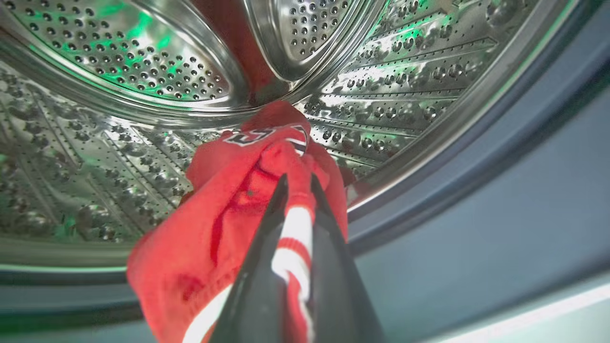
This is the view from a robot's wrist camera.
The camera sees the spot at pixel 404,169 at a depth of 183 mm.
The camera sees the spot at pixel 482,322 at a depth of 111 mm.
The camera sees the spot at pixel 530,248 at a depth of 106 mm.
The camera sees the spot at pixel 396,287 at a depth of 141 mm.
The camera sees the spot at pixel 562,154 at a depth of 102 mm.
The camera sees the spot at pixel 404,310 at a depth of 132 mm.
